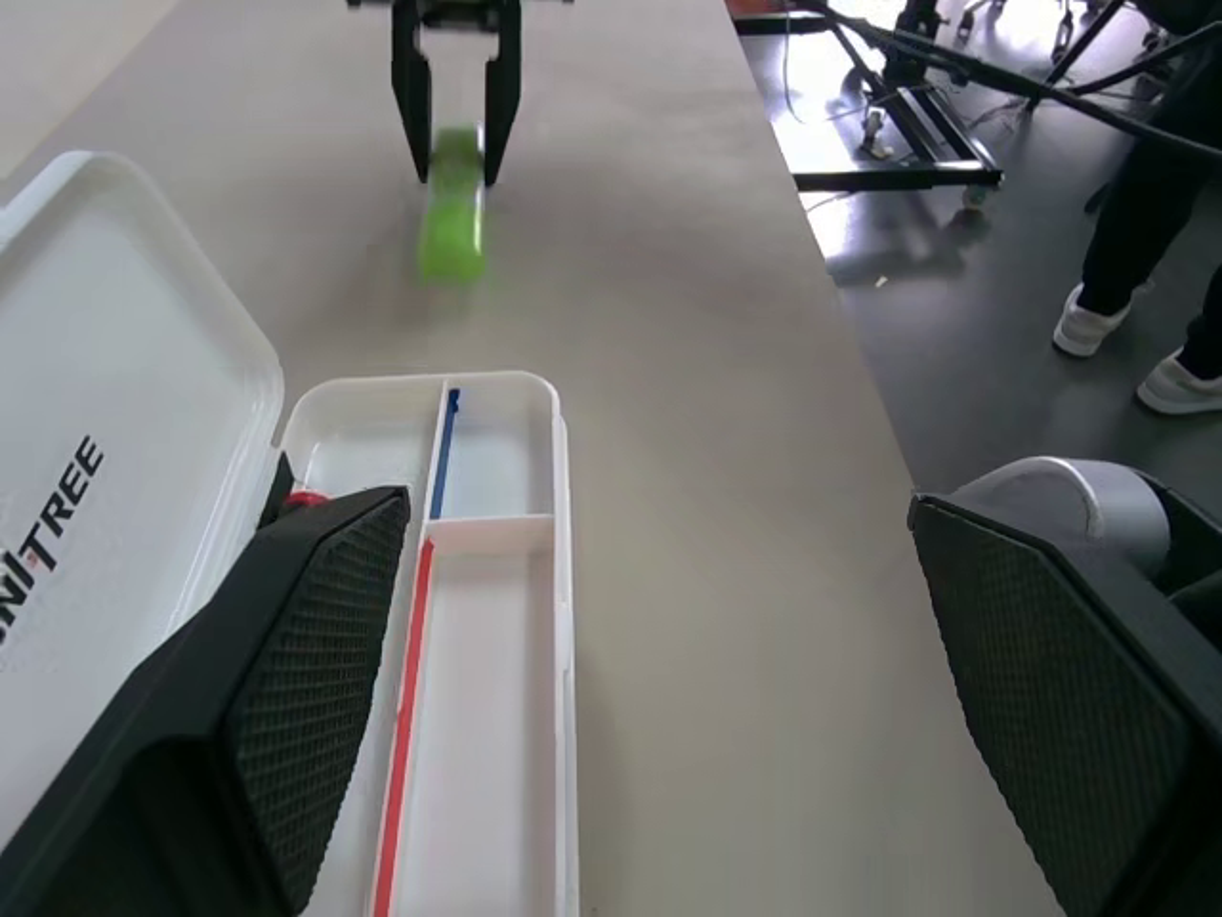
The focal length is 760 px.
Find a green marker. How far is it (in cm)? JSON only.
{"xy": [451, 234], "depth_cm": 29.4}
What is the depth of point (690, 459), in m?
0.237
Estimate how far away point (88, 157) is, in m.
0.169
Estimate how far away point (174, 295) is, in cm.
19.9
